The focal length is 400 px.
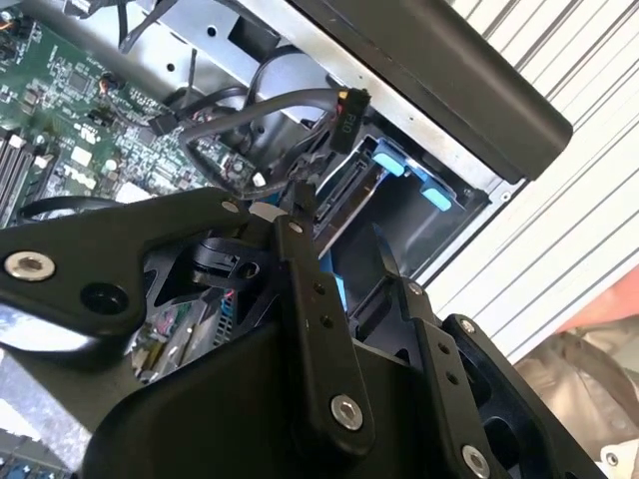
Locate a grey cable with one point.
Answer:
(271, 105)

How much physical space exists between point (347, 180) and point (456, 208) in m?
0.062

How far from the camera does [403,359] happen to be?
9.9cm

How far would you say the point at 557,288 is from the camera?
421 mm

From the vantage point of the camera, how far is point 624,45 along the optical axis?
1.026ft

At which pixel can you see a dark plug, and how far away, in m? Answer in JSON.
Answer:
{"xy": [346, 119], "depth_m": 0.142}

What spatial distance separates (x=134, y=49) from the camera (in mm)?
296

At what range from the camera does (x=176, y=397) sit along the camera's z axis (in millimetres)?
60

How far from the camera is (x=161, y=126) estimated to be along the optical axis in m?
0.288

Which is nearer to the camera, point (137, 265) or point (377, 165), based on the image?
point (137, 265)

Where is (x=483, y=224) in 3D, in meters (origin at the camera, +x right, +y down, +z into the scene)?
(0.083, -0.007, 0.196)

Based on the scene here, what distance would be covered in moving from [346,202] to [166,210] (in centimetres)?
12.7

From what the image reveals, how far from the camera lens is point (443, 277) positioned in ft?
1.340

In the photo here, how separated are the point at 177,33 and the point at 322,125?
94mm

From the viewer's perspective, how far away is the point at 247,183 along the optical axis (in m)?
0.333

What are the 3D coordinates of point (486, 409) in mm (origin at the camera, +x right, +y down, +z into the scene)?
(42, 43, 99)

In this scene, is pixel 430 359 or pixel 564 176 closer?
pixel 430 359

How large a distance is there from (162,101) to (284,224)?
25.5cm
